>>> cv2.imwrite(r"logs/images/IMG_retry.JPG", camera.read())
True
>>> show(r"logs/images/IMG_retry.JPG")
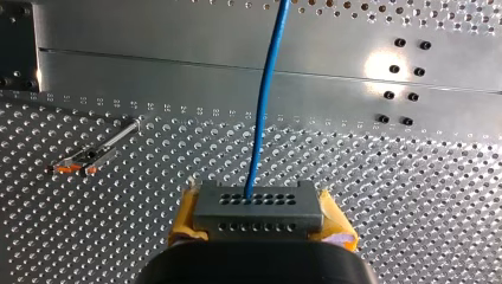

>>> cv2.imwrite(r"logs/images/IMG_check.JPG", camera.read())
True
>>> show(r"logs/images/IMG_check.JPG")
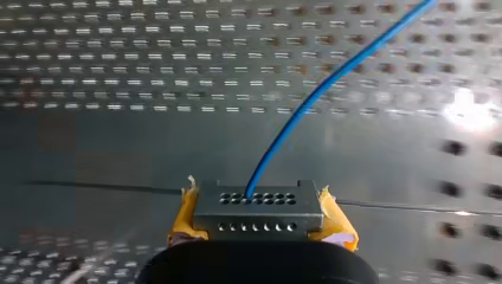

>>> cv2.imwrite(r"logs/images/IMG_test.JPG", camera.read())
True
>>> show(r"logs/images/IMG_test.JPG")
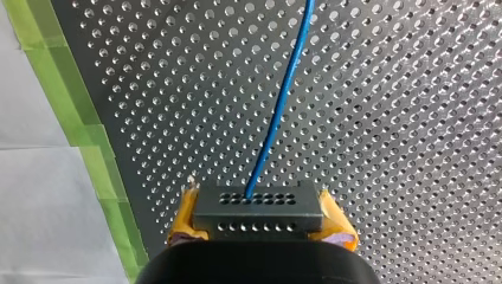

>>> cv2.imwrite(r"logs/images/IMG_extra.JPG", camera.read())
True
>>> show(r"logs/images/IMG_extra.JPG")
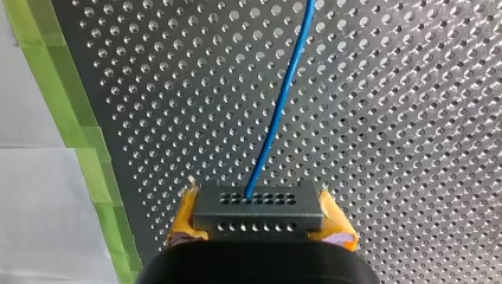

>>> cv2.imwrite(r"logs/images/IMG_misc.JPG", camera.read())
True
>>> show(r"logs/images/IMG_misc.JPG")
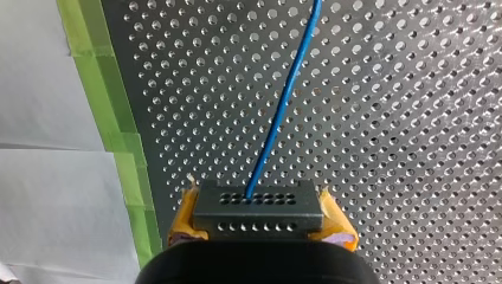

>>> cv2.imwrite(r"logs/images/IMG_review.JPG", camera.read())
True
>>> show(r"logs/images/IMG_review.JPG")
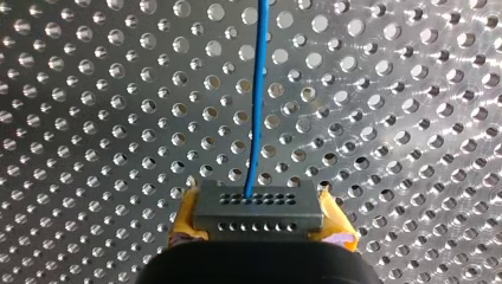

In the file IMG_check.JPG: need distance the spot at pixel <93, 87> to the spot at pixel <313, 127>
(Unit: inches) 7.1
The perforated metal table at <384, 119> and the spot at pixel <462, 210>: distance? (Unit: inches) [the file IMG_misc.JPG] 5.9
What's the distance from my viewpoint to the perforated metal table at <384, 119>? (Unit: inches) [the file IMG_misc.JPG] 14.9
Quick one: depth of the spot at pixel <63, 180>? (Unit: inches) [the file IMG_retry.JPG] 18.2
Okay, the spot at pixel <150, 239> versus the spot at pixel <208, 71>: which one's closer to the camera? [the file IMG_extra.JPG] spot at pixel <208, 71>
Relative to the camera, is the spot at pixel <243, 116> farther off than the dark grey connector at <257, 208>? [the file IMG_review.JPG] Yes.
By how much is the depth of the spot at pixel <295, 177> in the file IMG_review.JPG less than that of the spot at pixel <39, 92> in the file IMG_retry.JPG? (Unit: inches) 7.5
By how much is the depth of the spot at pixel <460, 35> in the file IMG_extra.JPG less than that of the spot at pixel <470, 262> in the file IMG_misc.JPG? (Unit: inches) 4.5
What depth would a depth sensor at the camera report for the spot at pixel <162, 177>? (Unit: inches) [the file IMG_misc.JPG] 18.0
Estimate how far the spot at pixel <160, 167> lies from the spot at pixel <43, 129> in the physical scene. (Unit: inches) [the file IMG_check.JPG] 4.4
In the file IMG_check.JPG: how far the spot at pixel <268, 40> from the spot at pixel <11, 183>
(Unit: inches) 10.5
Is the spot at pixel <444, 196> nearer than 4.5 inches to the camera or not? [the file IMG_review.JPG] No.
